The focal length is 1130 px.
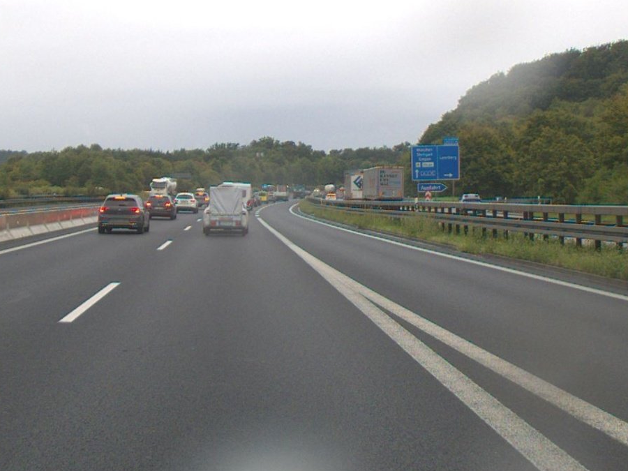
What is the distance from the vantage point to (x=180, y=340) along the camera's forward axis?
12021mm

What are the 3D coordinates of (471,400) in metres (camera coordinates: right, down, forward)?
(1.20, 1.20, 8.75)

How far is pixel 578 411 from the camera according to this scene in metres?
8.34

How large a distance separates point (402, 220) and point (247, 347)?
4081cm

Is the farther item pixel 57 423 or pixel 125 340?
pixel 125 340

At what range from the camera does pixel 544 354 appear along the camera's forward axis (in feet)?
37.3

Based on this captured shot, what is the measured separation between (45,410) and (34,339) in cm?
391

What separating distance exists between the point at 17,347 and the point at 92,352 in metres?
1.00

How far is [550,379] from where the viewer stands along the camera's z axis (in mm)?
9790

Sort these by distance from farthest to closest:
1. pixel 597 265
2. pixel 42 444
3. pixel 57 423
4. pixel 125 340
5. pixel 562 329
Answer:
pixel 597 265 → pixel 562 329 → pixel 125 340 → pixel 57 423 → pixel 42 444

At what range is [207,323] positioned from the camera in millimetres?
13551

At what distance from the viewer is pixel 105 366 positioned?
396 inches

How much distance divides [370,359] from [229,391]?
7.38ft

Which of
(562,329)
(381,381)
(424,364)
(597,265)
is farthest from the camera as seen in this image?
(597,265)

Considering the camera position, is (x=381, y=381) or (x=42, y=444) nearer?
(x=42, y=444)

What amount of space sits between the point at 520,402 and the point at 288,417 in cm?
190

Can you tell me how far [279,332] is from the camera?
41.8 ft

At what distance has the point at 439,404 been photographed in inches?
336

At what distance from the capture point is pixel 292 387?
905 centimetres

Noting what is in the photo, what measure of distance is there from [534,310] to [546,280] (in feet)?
20.3

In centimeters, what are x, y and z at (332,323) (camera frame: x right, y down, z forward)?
(22, 100, 1360)

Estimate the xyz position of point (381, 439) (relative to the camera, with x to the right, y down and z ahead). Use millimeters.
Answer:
(429, 1245, 7290)

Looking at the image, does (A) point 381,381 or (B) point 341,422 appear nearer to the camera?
(B) point 341,422
